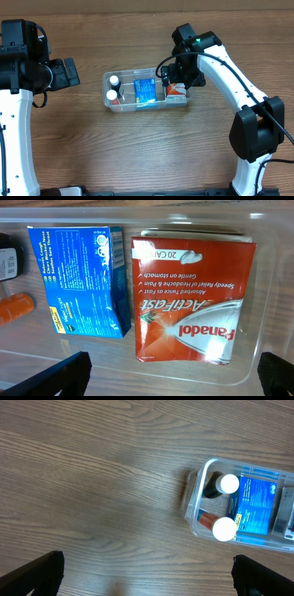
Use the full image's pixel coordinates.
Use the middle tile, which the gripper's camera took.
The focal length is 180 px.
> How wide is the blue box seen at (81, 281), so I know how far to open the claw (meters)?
About 0.080 meters, judging by the image.
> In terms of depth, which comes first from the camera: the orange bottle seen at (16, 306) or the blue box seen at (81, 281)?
Looks like the blue box.
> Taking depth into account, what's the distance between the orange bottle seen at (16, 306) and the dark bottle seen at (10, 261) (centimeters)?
5.7 centimeters
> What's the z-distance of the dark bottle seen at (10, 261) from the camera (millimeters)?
192 millimeters from the camera.
